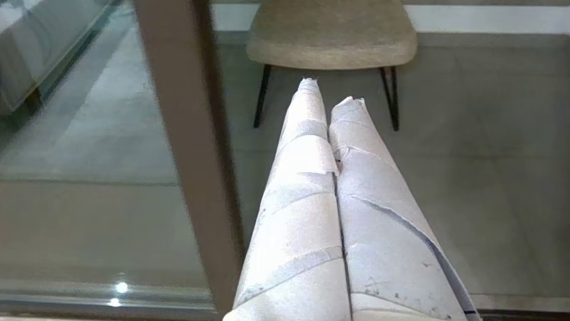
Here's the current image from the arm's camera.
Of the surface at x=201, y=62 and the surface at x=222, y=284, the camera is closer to the surface at x=201, y=62.
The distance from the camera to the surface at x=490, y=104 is 180.3 centimeters.
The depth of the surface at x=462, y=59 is 201.4 centimeters.
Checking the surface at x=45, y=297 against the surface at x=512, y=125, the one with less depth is the surface at x=45, y=297.
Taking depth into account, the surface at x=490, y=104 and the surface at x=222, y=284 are 135.9 centimeters apart.
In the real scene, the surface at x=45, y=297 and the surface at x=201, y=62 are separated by 92.4 centimeters, point to point.
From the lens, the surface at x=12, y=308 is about 119.3 centimeters away.
